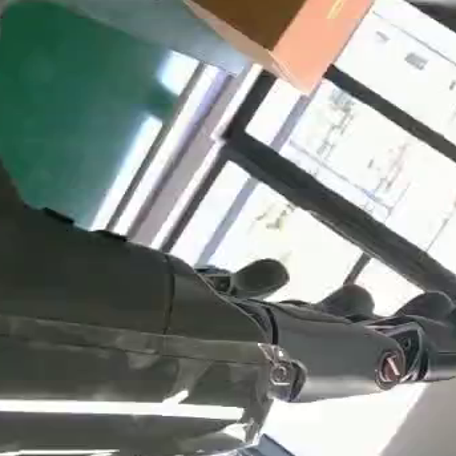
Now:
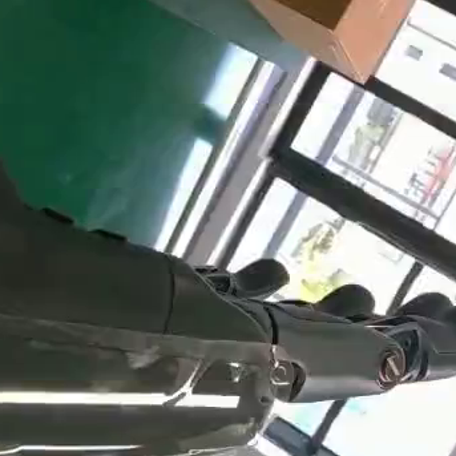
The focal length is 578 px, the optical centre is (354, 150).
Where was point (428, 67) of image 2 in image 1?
[393, 54]
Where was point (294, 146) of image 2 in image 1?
[248, 130]
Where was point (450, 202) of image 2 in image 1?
[402, 194]
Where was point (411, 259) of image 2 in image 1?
[357, 248]
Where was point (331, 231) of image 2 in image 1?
[284, 213]
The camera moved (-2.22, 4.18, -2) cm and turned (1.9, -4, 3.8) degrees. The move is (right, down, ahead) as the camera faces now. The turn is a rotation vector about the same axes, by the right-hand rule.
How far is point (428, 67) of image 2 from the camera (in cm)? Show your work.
Same point in image 1: (393, 54)
Lens distortion: small
With the camera's turn undone = (393, 54) rotated by (-1.9, 4, -3.8) degrees = (428, 69)
Parallax in y = 69 - 67 = 2 px, too small to triangulate
Depth ≈ 284.2 cm
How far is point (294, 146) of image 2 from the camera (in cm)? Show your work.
Same point in image 1: (248, 130)
Lens distortion: small
With the camera's turn undone = (248, 130) rotated by (-1.9, 4, -3.8) degrees = (289, 155)
Parallax in y = 155 - 146 = 9 px, too small to triangulate
Depth ≈ 296.8 cm
